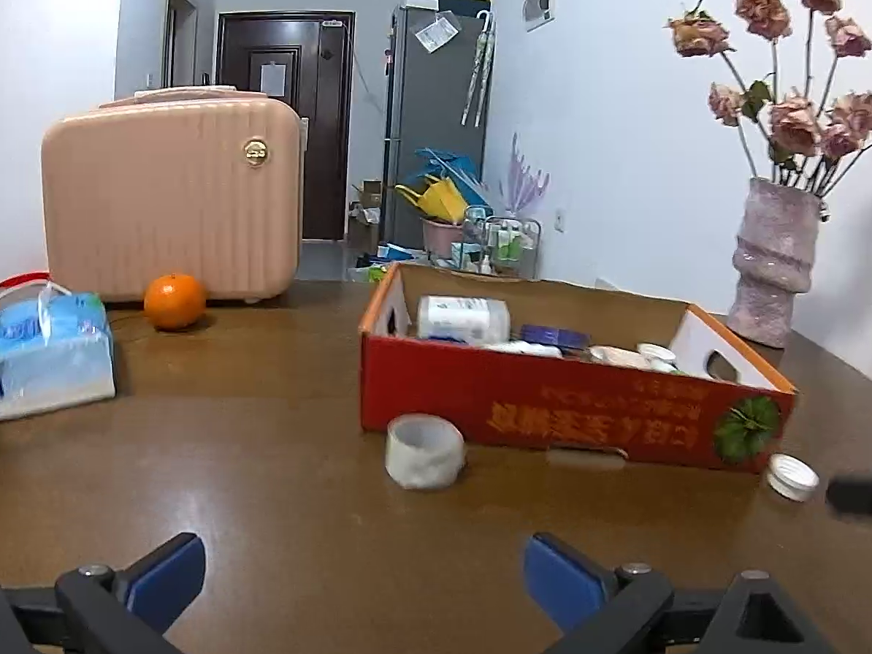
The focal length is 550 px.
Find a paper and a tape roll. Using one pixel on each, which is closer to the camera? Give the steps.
Paper: pixel (274, 73), depth ≈ 396.8 cm
Tape roll: pixel (424, 446), depth ≈ 32.9 cm
Compare the depths: 32.9 < 396.8
Answer: tape roll
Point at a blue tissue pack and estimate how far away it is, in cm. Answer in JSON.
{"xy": [50, 350], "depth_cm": 35.0}
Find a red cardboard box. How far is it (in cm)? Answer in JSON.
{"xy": [696, 419], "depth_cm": 32.4}
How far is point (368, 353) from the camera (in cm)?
33.3
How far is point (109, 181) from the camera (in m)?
0.507
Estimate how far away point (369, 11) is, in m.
3.707
